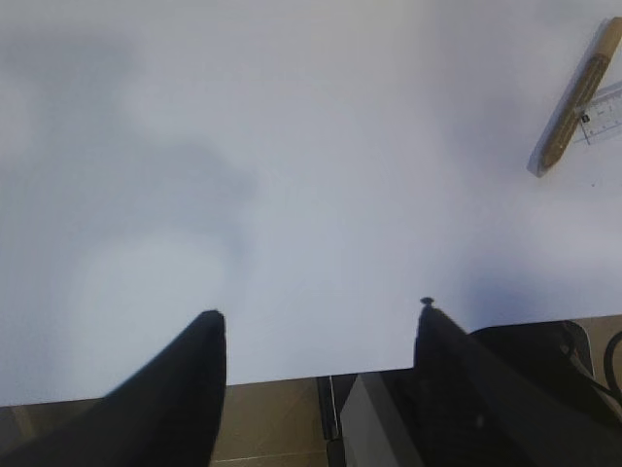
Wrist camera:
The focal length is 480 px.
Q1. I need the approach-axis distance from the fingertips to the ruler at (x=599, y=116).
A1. ~26.3 cm

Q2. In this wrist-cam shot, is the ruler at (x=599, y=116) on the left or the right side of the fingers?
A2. right

